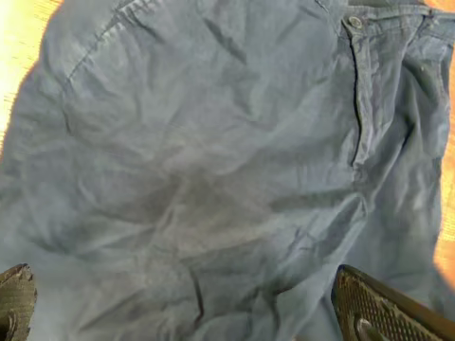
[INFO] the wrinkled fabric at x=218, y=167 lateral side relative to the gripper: right
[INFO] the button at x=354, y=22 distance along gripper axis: 12 inches
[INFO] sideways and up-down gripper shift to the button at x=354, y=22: 7 inches to the right, then 3 inches up
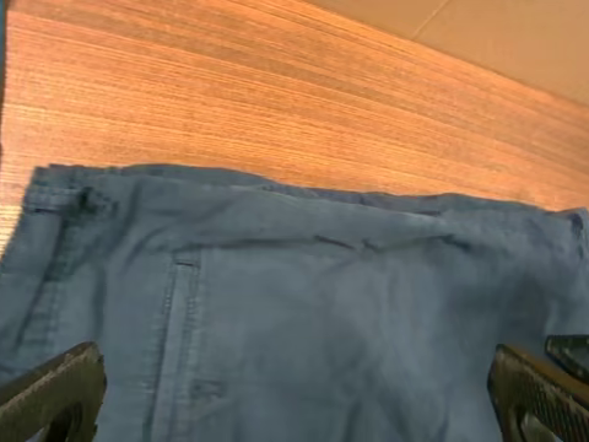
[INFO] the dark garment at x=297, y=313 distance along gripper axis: 6 inches
